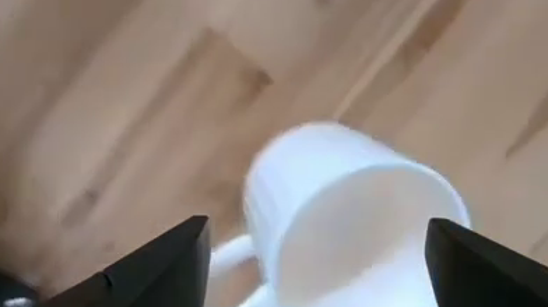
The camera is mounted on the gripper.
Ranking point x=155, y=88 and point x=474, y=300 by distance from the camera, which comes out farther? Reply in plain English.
I think point x=155, y=88.

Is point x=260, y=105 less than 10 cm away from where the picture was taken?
Nope

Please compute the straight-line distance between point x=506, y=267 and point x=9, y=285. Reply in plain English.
Somewhere around 23.8 cm.

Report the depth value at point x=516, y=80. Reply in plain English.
Roughly 28.4 cm.

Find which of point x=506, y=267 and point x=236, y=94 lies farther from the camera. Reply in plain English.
Point x=236, y=94 is further away.

